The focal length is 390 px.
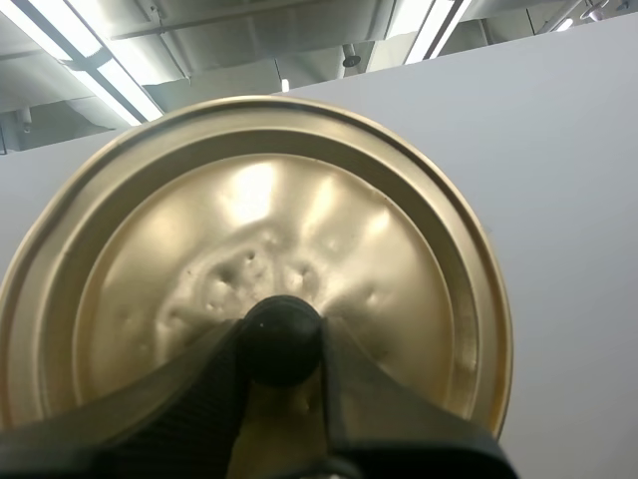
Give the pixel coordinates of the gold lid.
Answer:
(300, 220)

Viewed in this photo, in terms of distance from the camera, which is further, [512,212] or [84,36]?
[84,36]

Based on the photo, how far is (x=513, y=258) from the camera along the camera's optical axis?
1.336ft

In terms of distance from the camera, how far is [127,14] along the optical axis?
6.619 feet

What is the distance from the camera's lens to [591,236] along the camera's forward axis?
412mm

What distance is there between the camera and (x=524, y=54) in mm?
414

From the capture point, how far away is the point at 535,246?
0.409m

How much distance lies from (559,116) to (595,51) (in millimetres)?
85

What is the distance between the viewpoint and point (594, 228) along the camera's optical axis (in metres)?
0.413

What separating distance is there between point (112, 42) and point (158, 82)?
519mm

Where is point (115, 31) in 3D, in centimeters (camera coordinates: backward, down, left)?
(-211.4, -114.1, 116.2)

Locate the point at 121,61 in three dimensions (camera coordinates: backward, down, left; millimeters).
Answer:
(-2353, -1086, 1257)

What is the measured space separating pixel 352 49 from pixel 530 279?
2.626m

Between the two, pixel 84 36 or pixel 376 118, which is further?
pixel 84 36

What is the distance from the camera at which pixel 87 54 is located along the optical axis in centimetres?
200.7

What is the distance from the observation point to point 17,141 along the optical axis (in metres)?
2.679

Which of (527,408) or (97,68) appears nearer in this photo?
(527,408)

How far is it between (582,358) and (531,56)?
33.0 centimetres
